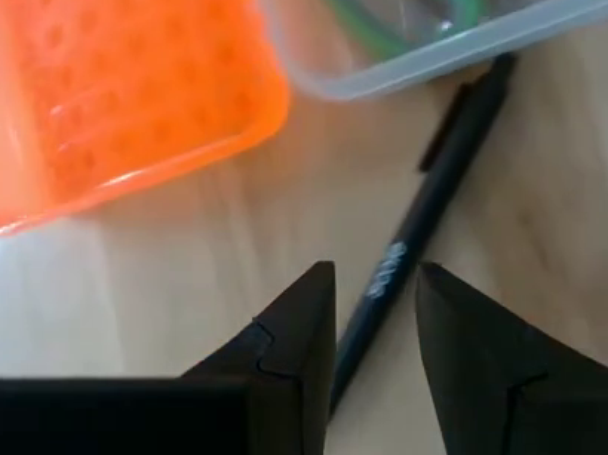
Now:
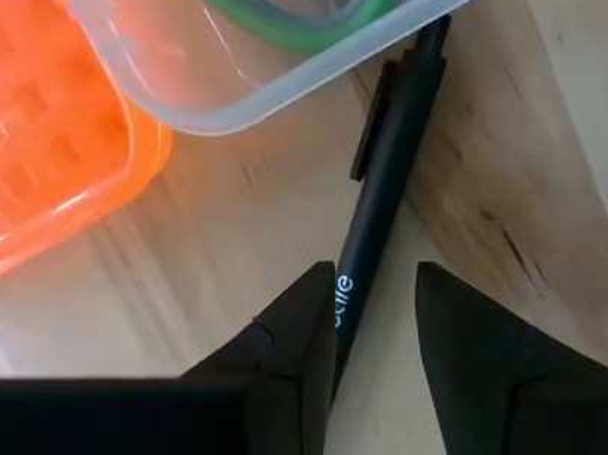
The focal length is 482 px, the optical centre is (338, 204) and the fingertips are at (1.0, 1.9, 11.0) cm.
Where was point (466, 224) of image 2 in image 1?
[504, 224]
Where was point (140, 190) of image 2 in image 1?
[253, 148]
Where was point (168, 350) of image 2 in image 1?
[240, 295]
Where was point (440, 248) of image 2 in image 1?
[480, 240]
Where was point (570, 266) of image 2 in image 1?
[587, 276]
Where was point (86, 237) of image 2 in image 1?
[198, 184]
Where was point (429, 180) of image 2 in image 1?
[480, 182]
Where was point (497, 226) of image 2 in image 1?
[531, 230]
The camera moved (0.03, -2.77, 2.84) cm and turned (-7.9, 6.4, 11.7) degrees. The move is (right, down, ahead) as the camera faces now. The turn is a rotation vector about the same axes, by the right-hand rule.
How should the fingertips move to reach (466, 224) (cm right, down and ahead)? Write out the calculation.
Match in image 1: (504, 224)
Lens distortion: small
Without the rotation = (504, 224) rotated by (7.9, -6.4, -11.7) degrees = (441, 130)
Parallax in y = 130 − 224 = -94 px
Pixels from centre = 130 − 204 = -74 px
Depth = (focal length × move down − pixels from centre × move ahead) ÷ parallax = (482 × (-2.77) − (-74) × 2.84) ÷ (-94) = (-1335.14 − (-210.16)) ÷ (-94) = -1124.98 ÷ (-94) = 12.0 cm
Right of the camera = (x − centre x) × depth ÷ focal length = (466 − 338) × 12.0 ÷ 482 = 3.2 cm
Down from the camera = (y − centre y) × depth ÷ focal length = (224 − 204) × 12.0 ÷ 482 = 0.5 cm
Offset = (right, down, depth) − fingertips = (3.2, 0.5, 12.0) − (1.0, 1.9, 11.0) = (2.2, -1.4, 1.0) cm
If I closed now, would that point be between the fingertips? maybe
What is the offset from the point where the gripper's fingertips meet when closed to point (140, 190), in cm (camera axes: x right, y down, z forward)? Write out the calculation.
Match in image 1: (253, 148)
Lens distortion: small
Without the rotation = (253, 148) rotated by (7.9, -6.4, -11.7) degrees = (176, 102)
Parallax in y = 102 − 190 = -88 px
Pixels from centre = 102 − 204 = -102 px
Depth = (focal length × move down − pixels from centre × move ahead) ÷ parallax = (482 × (-2.77) − (-102) × 2.84) ÷ (-88) = (-1335.14 − (-289.68)) ÷ (-88) = -1045.46 ÷ (-88) = 11.9 cm
Right of the camera = (x − centre x) × depth ÷ focal length = (140 − 338) × 11.9 ÷ 482 = -4.9 cm
Down from the camera = (y − centre y) × depth ÷ focal length = (190 − 204) × 11.9 ÷ 482 = -0.3 cm
Offset = (right, down, depth) − fingertips = (-4.9, -0.3, 11.9) − (1.0, 1.9, 11.0) = (-5.9, -2.2, 0.9) cm
If I closed now, would that point be between the fingertips? no
